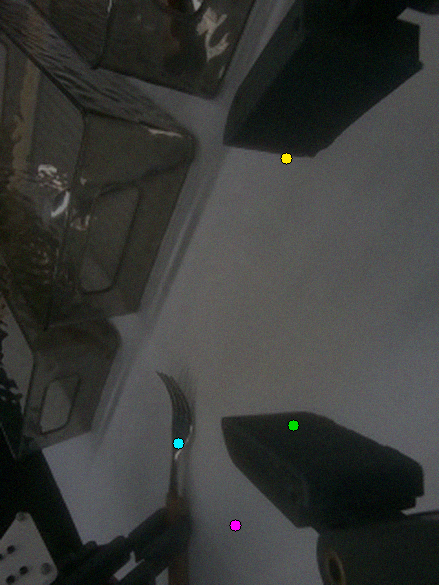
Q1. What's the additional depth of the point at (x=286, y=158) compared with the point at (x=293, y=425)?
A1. Something like 12.8 centimeters.

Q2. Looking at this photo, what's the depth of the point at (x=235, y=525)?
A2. The camera is 27.0 centimeters from the point at (x=235, y=525).

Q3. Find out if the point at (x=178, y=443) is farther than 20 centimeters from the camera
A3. Yes.

